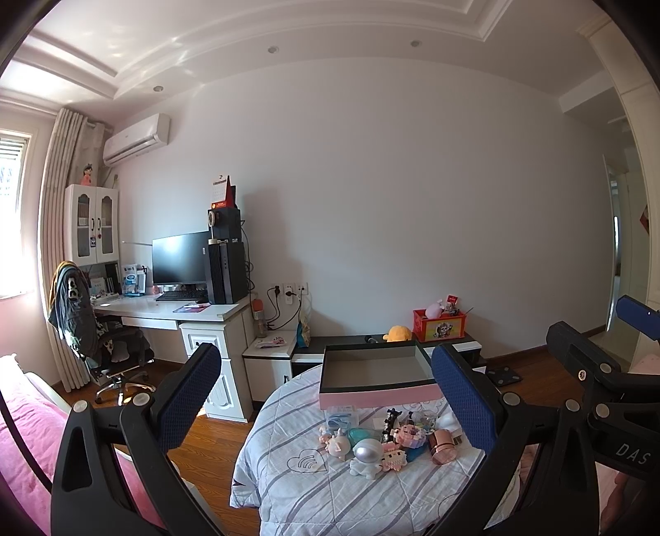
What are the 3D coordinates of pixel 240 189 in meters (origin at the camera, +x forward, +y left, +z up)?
(1.703, 0.603, 0.593)

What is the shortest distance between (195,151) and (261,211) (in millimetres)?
823

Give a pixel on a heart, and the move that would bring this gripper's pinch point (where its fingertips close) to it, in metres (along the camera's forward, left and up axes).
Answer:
(307,462), offset (0.212, 0.029, -0.292)

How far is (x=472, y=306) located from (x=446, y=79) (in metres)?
1.86

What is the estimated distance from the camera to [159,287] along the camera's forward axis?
1.80 m

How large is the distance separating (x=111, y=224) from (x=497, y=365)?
3.66 meters

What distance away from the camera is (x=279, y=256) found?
1725 millimetres

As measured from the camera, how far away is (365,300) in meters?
1.71

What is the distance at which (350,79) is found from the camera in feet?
5.10

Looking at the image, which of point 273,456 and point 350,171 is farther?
point 350,171

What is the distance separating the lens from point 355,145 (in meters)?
1.62

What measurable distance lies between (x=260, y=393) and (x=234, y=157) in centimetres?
166.5

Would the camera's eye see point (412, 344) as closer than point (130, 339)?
Yes

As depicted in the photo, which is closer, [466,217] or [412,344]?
[412,344]

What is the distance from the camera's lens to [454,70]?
1452mm

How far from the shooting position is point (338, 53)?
1.47 metres

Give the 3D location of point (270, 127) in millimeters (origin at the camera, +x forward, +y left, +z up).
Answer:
(1643, 399, 1065)

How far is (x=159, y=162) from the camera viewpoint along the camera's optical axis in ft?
5.70
